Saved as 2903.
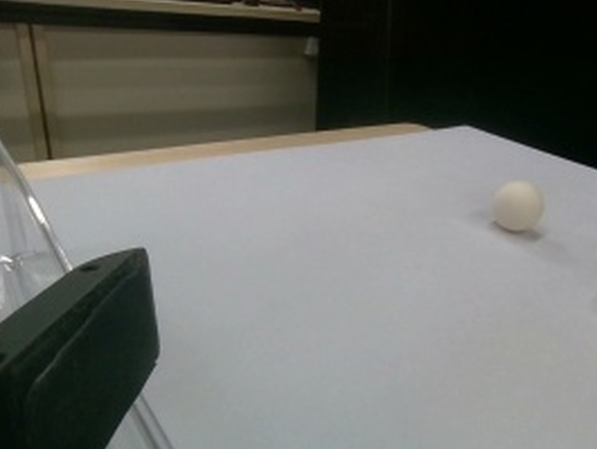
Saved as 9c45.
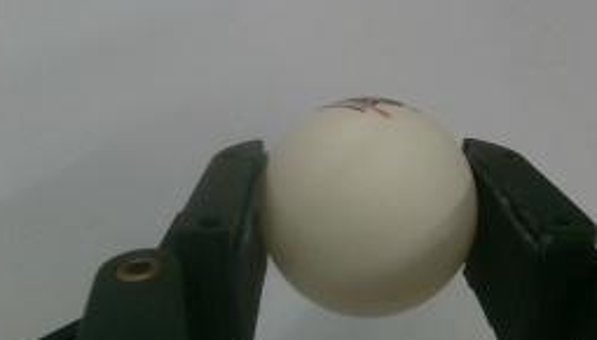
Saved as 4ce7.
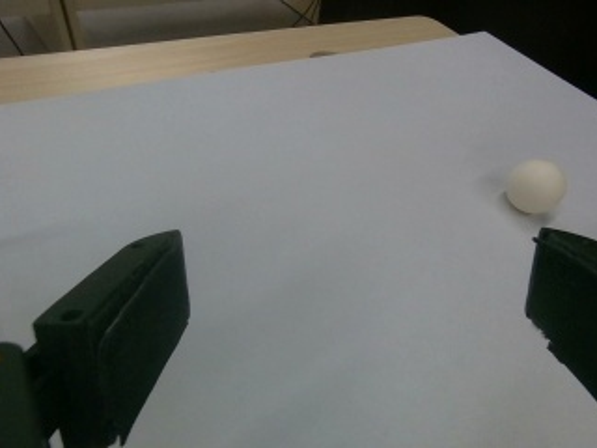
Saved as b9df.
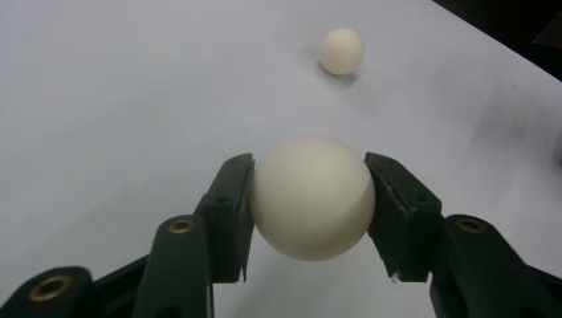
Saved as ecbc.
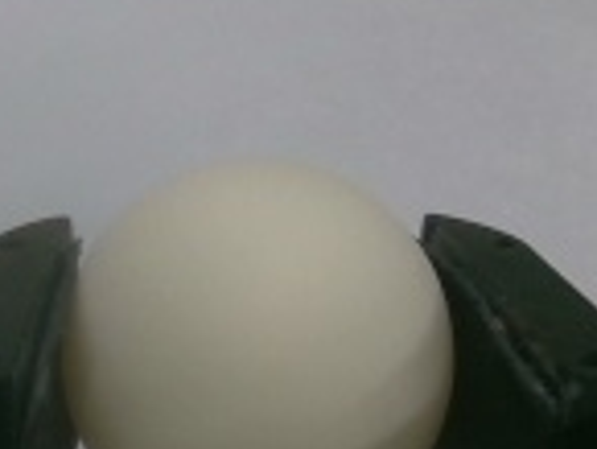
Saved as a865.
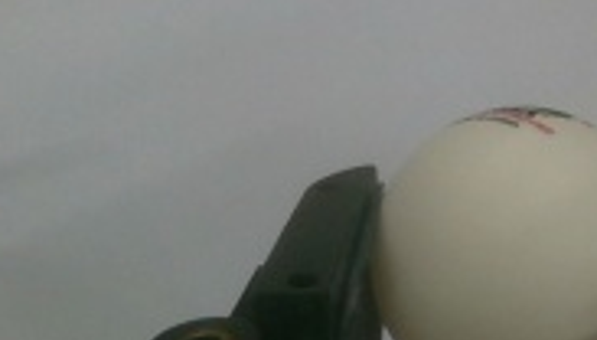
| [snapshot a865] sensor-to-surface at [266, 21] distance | 1 foot |
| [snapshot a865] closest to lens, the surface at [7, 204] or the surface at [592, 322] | The surface at [592, 322] |
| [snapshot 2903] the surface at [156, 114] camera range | 5 feet |
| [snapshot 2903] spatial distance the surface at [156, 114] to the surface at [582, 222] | 5 feet |
